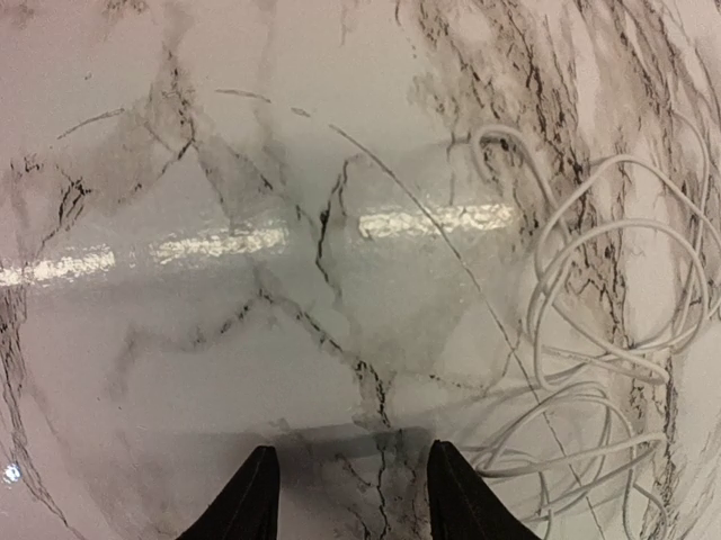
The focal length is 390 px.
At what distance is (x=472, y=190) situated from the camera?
9.1 centimetres

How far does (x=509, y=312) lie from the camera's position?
9.5cm

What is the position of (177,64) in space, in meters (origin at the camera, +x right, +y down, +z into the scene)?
(-0.044, -0.051, 0.083)

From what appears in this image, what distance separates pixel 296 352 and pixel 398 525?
65 mm

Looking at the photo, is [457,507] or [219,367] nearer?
[457,507]

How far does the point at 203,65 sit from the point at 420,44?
0.181 ft

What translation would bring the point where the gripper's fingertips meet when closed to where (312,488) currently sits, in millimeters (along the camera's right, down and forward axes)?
(-12, 10, 3)

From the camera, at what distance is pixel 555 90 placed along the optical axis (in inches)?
3.56

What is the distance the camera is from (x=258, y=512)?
0.233ft

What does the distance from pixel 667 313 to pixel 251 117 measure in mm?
141

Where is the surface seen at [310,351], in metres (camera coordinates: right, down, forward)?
(-0.010, 0.020, 0.092)

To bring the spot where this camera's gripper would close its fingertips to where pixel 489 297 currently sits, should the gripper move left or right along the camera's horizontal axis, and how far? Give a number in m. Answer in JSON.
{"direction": "right", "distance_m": 0.034}

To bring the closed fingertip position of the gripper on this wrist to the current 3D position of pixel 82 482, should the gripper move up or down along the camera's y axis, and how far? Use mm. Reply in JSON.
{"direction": "down", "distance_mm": 18}

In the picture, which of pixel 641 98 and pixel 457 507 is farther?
pixel 641 98

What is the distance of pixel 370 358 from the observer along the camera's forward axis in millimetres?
93

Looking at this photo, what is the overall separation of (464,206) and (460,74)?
3.4 centimetres

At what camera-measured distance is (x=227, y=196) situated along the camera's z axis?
87 mm

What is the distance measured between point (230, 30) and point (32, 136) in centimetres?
6.5

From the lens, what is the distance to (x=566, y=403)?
0.100m

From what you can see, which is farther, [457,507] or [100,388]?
[100,388]

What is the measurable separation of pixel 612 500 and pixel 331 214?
147 millimetres

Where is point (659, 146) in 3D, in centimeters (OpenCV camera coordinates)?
(10.0, -3.9, 9.5)

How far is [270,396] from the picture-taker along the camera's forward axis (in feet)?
0.304

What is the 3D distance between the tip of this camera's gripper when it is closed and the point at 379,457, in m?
0.007

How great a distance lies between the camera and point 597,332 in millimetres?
98
